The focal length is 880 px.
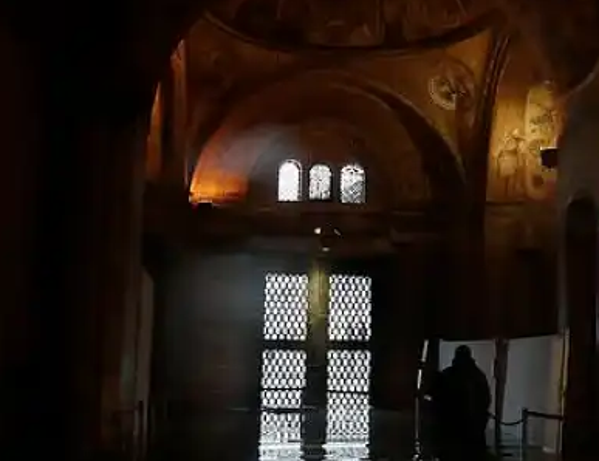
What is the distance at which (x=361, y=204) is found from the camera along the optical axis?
21498 mm

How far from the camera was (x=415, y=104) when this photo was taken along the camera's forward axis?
19574mm

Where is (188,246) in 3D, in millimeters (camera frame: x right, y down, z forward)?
(-2573, 391, 20659)

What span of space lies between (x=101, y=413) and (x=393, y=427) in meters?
7.30

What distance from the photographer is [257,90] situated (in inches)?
779

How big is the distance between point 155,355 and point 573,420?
12.0 metres

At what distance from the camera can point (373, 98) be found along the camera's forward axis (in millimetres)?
20240

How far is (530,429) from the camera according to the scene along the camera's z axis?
13277 mm

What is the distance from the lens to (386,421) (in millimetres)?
17254

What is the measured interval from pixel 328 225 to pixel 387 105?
3.12 metres

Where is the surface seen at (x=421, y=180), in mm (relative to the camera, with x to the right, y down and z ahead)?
(2903, -1181, 20963)

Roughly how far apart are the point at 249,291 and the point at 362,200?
140 inches

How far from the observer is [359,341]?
70.8ft

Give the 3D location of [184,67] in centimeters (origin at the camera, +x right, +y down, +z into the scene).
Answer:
(-239, -341, 1902)

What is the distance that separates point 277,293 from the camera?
21.8 metres

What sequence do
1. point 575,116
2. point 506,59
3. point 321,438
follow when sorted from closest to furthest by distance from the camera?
point 575,116 → point 321,438 → point 506,59

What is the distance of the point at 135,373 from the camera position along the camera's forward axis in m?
12.4

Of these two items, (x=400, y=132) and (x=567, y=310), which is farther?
(x=400, y=132)

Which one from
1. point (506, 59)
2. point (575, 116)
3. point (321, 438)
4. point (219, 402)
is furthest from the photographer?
point (219, 402)

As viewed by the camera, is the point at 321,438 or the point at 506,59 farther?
the point at 506,59

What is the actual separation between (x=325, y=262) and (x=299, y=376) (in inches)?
113

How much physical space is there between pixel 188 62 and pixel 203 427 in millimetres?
7941

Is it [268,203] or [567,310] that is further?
[268,203]
